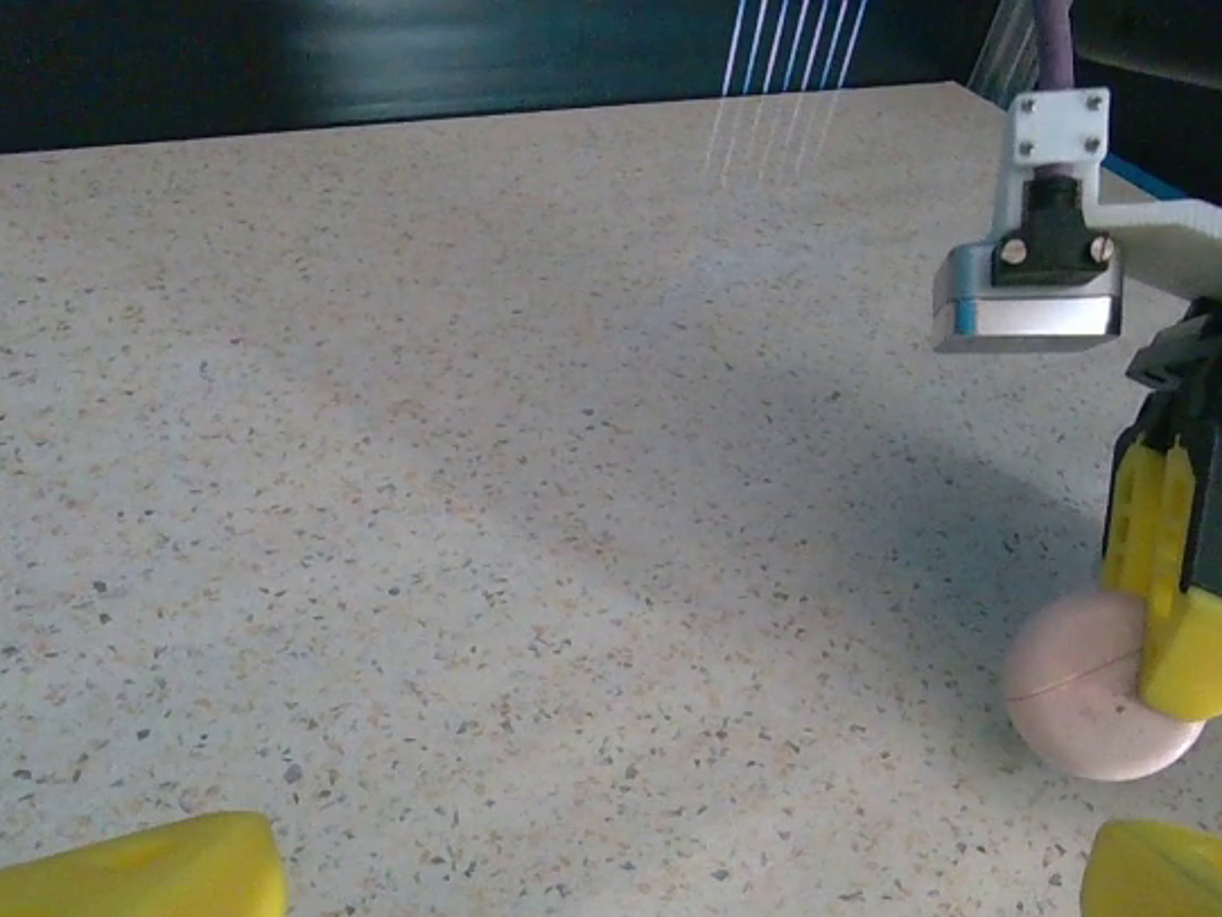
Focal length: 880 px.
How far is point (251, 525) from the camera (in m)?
0.271
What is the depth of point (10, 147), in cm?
39.3
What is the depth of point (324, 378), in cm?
32.3
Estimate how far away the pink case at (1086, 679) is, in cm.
21.8
